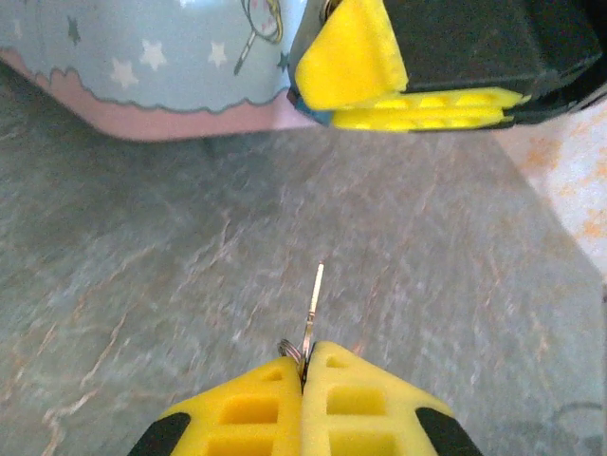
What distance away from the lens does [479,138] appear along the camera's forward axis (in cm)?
54.2

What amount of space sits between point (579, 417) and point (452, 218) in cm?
18.6

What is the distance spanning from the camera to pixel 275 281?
18.4 cm

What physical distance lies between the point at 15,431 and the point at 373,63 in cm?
14.4

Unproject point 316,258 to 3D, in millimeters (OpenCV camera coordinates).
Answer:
(10, 17, 209)

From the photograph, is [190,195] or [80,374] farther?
[190,195]

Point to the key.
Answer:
(314, 300)

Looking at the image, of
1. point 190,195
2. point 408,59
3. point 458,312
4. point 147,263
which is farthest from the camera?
point 458,312

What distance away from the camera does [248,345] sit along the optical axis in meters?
0.158

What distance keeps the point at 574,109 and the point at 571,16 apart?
39 millimetres

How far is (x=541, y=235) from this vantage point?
1.581ft

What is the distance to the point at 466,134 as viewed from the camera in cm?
51.0

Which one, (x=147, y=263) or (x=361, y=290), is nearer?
(x=147, y=263)

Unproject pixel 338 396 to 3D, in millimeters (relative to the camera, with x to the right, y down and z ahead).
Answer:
(7, 31, 68)

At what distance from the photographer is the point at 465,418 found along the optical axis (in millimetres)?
215

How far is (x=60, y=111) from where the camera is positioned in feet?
0.528

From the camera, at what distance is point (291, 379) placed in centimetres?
7.6

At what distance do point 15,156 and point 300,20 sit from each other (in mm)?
118
